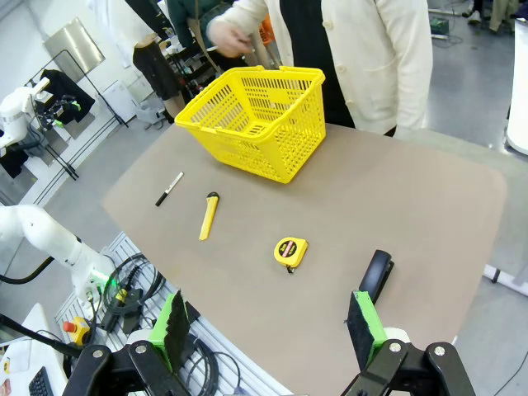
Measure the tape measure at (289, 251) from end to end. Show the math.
Real span ≈ 5.9 cm
Edge pixels: (283, 265), (296, 238)
Apparent span = sqrt((296 - 283)^2 + (265 - 238)^2) = 30 px
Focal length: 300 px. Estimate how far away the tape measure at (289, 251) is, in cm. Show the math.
Distance from the camera = focal length * real span / apparent span = 300 * 5.9 / 30 = 59.0 cm
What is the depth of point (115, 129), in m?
3.962
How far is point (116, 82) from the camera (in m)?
3.565
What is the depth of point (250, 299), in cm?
61.7
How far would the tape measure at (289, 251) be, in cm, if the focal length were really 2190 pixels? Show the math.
Distance from the camera = focal length * real span / apparent span = 2190 * 5.9 / 30 = 430.7 cm
